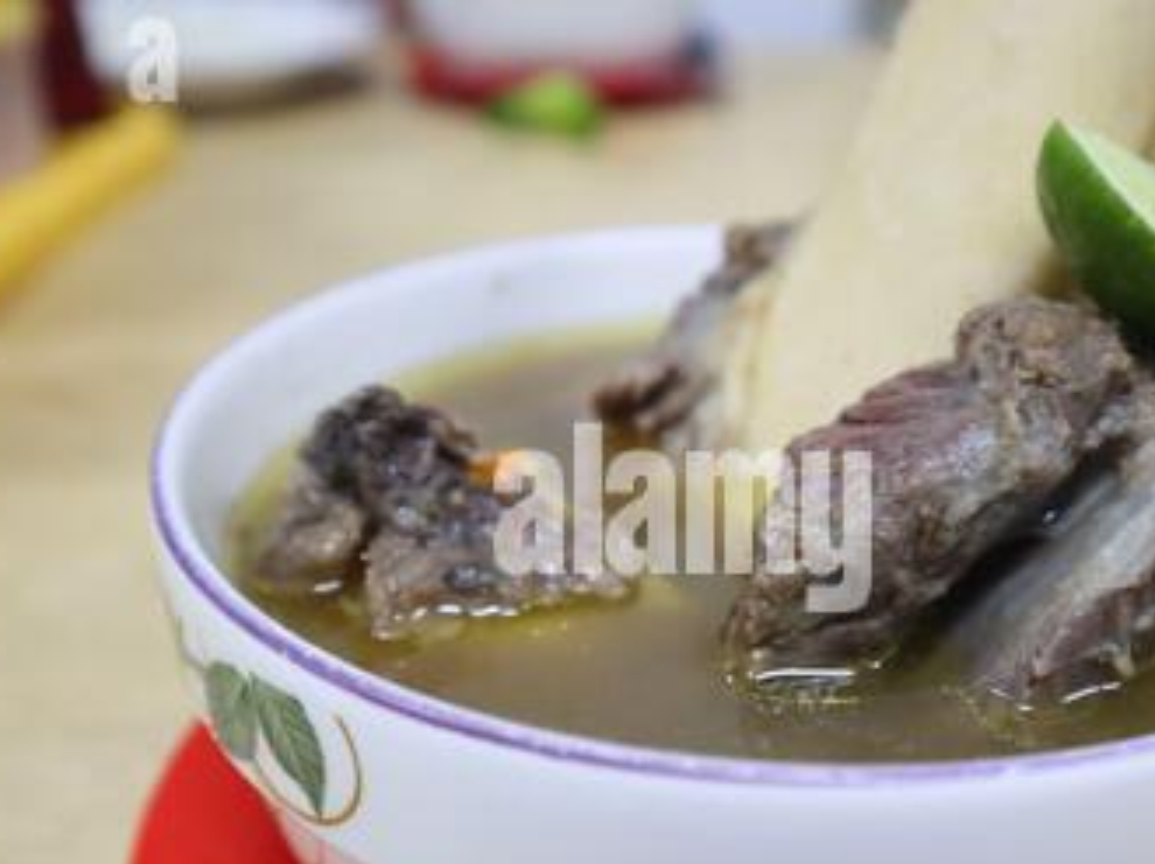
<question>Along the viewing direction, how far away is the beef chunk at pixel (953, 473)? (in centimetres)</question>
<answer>around 33.3 centimetres</answer>
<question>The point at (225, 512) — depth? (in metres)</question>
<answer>around 0.391 metres</answer>
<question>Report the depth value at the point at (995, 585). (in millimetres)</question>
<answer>around 349 millimetres</answer>
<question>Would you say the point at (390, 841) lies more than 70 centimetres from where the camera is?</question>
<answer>no</answer>
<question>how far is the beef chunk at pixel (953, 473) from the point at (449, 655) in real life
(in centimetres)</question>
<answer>around 7.3 centimetres</answer>
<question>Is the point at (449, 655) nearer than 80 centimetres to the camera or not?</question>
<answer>yes</answer>
